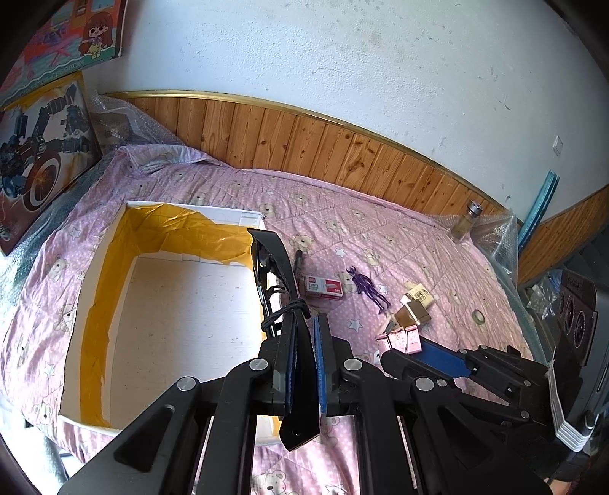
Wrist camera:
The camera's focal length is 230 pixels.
Q: Which is nearest the camera out of the spot at 161,99 and the spot at 411,211?
A: the spot at 161,99
Q: How far is the spot at 444,327 away from the spot at 157,297?
A: 56.6 centimeters
Q: Camera-to-spot at 444,327 range?
A: 43.6 centimeters
Q: Where along the depth axis is the spot at 264,186, counting from the camera?
A: 64.4 centimeters
Q: Tell me if the spot at 157,297 is farther away than the spot at 356,268.
A: no
Q: Say the depth of the spot at 284,95.
A: 54.8 centimeters
